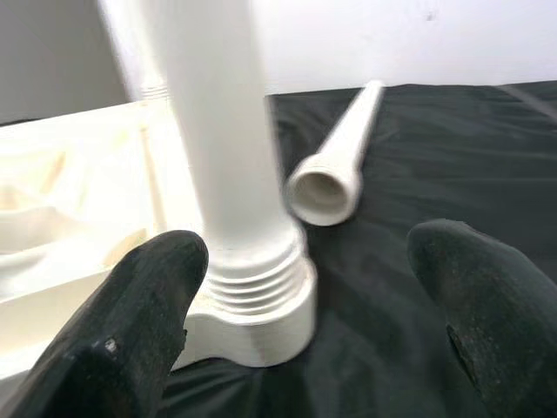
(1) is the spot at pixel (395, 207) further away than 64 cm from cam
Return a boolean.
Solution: false
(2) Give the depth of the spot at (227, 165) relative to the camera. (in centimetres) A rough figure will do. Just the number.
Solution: 14
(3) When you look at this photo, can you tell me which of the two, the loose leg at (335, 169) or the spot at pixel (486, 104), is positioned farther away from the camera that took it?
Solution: spot at pixel (486, 104)
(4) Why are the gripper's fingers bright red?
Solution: The gripper's fingers are not bright red; they are black.
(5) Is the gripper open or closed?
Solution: The gripper is open, as its two fingers are spread apart.
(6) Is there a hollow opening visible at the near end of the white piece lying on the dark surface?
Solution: Yes, the near end of that piece has a round hollow opening.
